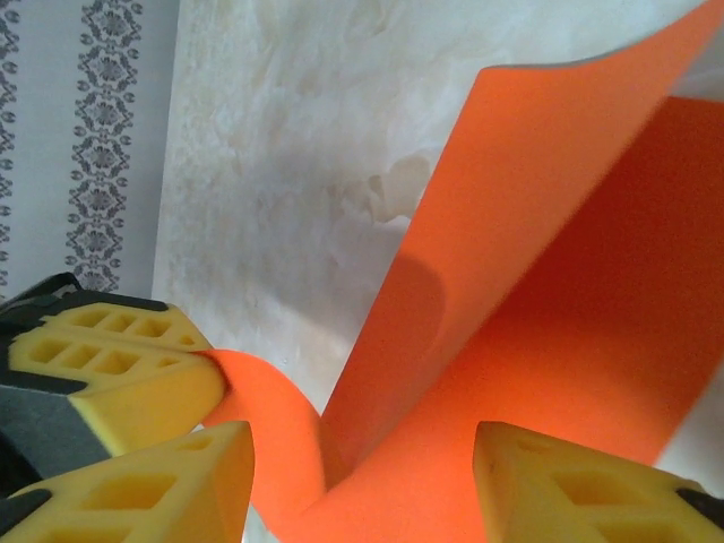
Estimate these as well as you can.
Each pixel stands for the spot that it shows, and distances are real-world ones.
Prompt: What's the length of the vector from the spot at column 644, row 163 to the spot at column 628, row 62?
Response: Roughly 2.6 cm.

Prompt: How much extra distance from the camera does the spot at column 363, row 501 have compared with the spot at column 546, row 80?
Response: The spot at column 363, row 501 sits 4.8 cm further back.

Prompt: Who's closer to the camera, the spot at column 223, row 477 or the spot at column 644, row 163?
Response: The spot at column 223, row 477 is nearer.

Prompt: Which lies at the greater depth: the spot at column 601, row 126 or the spot at column 6, row 169?
Response: My answer is the spot at column 6, row 169.

Prompt: Estimate, in the real 3D scene, the distance from the spot at column 546, row 80 to the spot at column 6, row 169.
Response: I get 67.8 cm.

Prompt: How far away from the viewer does the spot at column 628, row 62 sit?
Response: Estimated at 10.8 cm.

